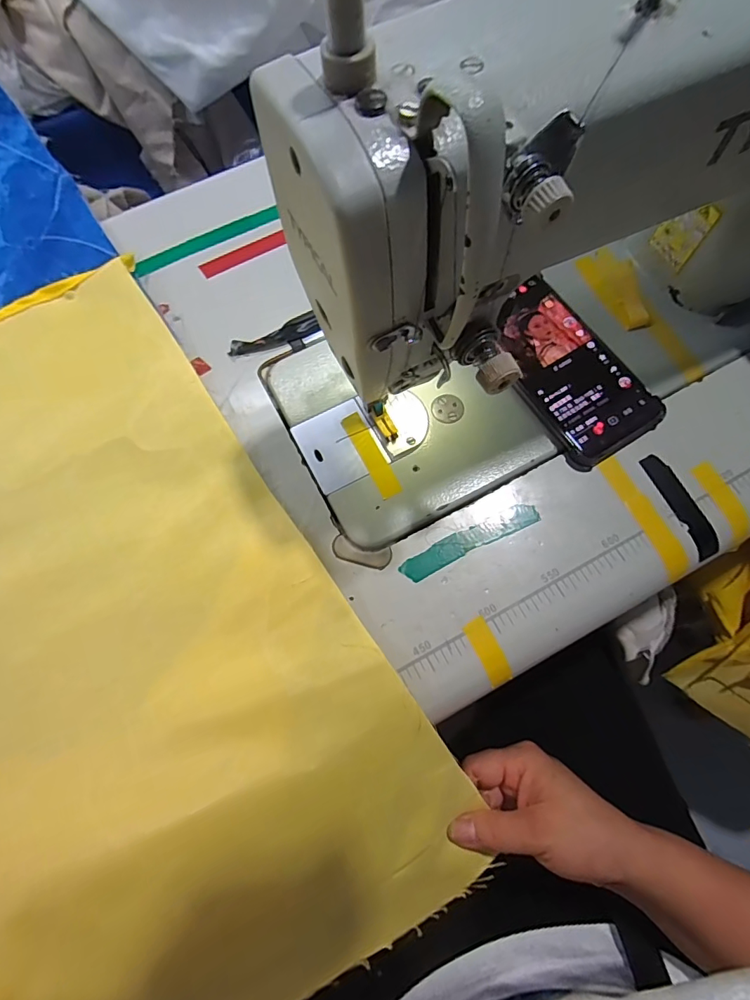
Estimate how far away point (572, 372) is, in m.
0.35
